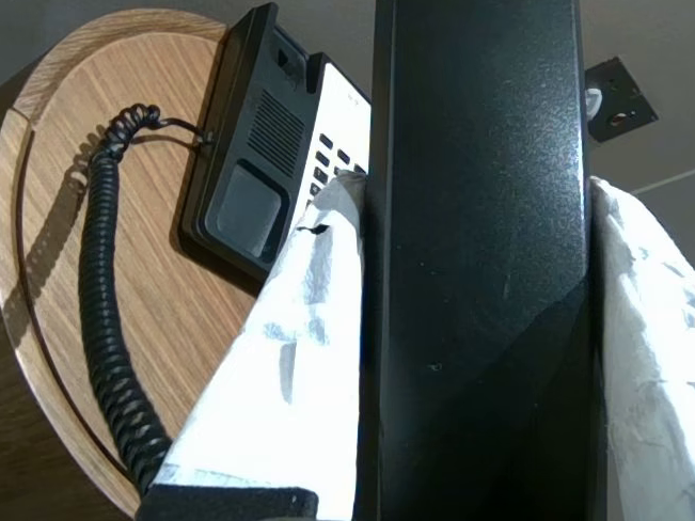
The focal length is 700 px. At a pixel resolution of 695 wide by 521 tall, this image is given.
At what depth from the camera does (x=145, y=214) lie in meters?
0.446

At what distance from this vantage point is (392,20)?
0.352 feet

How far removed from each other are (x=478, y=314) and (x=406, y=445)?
2.0 cm

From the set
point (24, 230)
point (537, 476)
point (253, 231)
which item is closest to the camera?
point (537, 476)

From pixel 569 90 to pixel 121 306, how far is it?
355mm

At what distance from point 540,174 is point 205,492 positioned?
0.064 metres

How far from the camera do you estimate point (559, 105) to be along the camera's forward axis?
0.103m

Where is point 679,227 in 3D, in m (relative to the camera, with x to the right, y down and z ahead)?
(0.501, -0.049, 1.007)

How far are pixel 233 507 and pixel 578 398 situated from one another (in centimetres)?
5.1

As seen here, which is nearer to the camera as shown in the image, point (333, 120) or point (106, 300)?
point (106, 300)

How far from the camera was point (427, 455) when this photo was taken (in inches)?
3.65

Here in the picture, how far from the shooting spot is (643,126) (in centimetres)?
89.3

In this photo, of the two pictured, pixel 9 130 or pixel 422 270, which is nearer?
pixel 422 270

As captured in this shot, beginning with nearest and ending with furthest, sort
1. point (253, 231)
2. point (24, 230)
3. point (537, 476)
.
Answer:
point (537, 476)
point (24, 230)
point (253, 231)

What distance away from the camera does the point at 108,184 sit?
41.5cm

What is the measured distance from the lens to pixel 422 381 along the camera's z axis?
9.5 centimetres

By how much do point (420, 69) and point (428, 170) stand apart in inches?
0.64

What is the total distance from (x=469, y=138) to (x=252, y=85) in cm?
41.1

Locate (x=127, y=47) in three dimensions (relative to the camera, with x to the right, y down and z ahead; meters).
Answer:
(-0.147, -0.145, 0.483)

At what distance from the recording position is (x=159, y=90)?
1.600ft

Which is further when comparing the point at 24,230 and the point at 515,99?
the point at 24,230

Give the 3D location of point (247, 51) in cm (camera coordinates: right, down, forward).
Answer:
(-7.0, -15.1, 50.7)

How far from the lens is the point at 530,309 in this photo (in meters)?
0.096
